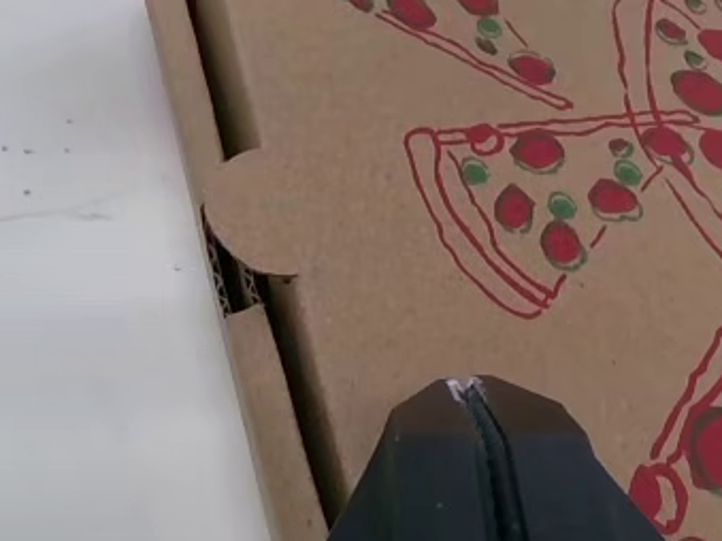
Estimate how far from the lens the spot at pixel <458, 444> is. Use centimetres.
7.9 centimetres
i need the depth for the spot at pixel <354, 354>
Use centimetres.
10.6 centimetres
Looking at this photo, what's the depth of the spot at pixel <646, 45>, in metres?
0.149 metres
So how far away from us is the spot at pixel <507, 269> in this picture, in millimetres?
117 millimetres
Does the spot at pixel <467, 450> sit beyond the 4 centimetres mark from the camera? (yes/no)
yes
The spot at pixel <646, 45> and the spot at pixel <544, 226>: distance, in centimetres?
4.9 centimetres
